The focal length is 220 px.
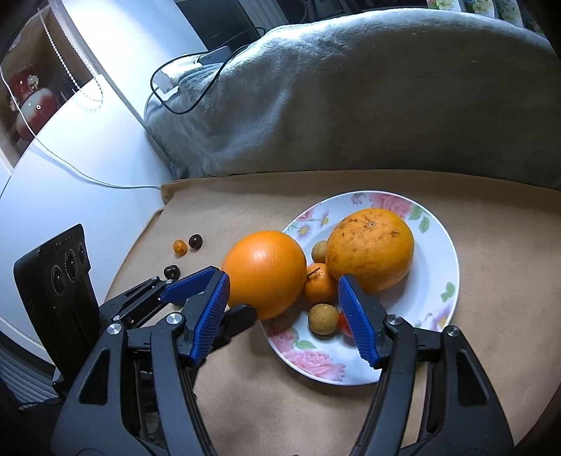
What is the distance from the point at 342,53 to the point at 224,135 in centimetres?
20.5

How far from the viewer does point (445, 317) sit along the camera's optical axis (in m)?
0.109

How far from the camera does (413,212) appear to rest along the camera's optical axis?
173mm

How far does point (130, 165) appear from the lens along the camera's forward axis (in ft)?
1.323

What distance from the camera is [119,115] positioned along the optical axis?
1.147 feet

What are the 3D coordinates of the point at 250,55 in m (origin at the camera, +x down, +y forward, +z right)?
(-0.185, 0.188, -0.035)

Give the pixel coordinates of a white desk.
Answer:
(70, 175)

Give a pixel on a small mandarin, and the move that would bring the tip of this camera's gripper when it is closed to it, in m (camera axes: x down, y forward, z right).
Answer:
(319, 284), offset (0.016, 0.043, 0.030)

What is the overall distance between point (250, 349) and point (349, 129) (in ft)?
0.806

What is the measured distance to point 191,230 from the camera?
36.6 centimetres

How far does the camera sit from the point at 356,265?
0.468 ft

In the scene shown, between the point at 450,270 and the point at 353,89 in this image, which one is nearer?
the point at 450,270

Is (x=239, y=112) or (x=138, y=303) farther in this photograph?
(x=239, y=112)

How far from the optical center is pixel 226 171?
1.185 feet

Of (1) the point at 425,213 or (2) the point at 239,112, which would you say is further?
(2) the point at 239,112

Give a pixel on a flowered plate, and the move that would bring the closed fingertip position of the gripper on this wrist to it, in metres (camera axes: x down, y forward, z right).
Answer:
[435,281], offset (0.011, 0.007, 0.121)

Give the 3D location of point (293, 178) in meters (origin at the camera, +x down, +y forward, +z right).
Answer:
(-0.059, 0.296, 0.016)

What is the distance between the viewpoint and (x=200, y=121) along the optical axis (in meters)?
0.291

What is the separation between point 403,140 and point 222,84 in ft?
0.735

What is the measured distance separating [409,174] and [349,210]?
84 millimetres
